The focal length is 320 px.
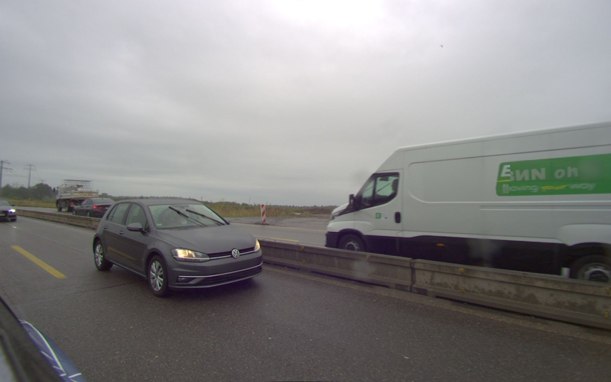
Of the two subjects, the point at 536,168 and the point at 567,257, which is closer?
the point at 567,257

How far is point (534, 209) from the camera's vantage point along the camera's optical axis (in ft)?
16.1

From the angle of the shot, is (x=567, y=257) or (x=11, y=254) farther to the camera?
(x=11, y=254)

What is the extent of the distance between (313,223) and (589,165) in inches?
638

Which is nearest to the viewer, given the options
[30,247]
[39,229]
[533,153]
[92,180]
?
[533,153]

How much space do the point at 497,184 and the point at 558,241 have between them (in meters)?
1.15

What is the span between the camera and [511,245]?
5.07 m

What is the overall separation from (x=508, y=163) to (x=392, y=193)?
79.5 inches

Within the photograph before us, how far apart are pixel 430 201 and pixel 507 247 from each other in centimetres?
141

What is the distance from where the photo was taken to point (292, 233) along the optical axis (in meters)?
13.8

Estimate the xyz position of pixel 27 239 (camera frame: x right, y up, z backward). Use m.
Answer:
(-9.99, -1.78, -11.63)

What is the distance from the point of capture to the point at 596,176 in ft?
14.8

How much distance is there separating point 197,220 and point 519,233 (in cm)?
594

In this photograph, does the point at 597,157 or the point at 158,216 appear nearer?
the point at 597,157

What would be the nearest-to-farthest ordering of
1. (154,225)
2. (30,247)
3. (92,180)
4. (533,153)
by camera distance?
(533,153), (154,225), (30,247), (92,180)

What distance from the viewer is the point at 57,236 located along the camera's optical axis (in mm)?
12807

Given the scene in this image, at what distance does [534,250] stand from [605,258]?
2.61ft

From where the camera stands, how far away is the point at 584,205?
4.55 m

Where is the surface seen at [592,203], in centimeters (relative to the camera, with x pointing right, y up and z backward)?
(413, -19, -451)

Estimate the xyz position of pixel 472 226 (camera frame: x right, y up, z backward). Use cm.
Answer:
(297, -62, -550)

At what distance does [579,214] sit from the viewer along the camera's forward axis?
4575mm

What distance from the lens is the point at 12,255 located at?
27.7ft

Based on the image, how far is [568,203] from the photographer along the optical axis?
4658 millimetres
